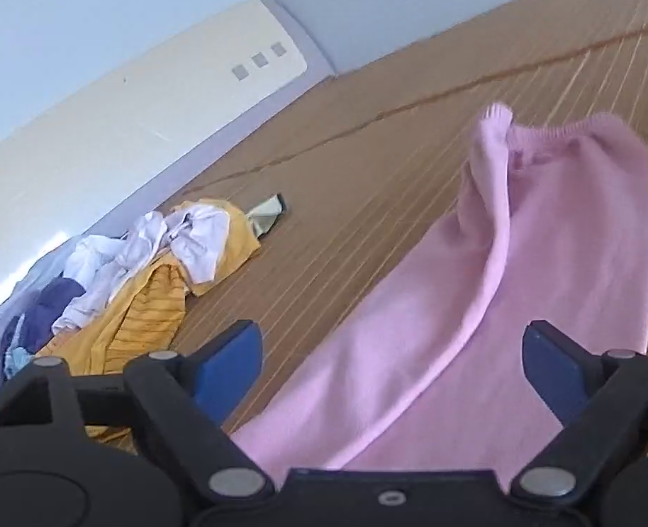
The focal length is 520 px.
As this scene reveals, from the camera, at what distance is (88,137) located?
5.184 ft

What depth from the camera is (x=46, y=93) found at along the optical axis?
1.536m

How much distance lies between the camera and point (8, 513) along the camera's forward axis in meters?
0.049

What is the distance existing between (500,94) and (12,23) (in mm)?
1668

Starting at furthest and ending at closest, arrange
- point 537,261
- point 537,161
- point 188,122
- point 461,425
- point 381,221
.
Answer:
point 188,122 > point 381,221 > point 537,161 > point 537,261 > point 461,425

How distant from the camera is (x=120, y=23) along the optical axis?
66.68 inches

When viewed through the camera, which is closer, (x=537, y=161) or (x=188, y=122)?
(x=537, y=161)

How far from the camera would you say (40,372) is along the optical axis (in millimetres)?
85

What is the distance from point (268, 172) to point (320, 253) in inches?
24.12

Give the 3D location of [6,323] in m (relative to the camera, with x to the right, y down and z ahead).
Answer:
(-0.682, 0.145, 0.975)

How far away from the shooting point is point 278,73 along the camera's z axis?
1976mm

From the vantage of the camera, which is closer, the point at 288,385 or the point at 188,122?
the point at 288,385

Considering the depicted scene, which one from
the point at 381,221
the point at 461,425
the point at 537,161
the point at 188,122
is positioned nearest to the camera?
the point at 461,425

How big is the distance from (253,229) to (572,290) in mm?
510

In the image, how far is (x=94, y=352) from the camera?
644 millimetres

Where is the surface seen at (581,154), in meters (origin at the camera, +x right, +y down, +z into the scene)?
(0.188, -0.078, 0.347)

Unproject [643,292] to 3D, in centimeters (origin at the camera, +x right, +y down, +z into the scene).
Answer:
(16.4, 1.9, 23.8)

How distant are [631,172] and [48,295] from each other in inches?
38.43

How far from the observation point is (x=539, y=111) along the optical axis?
0.547m

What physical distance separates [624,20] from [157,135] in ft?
4.848

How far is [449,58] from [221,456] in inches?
46.56

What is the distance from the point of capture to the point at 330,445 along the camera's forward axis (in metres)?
0.297

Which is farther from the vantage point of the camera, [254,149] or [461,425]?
[254,149]
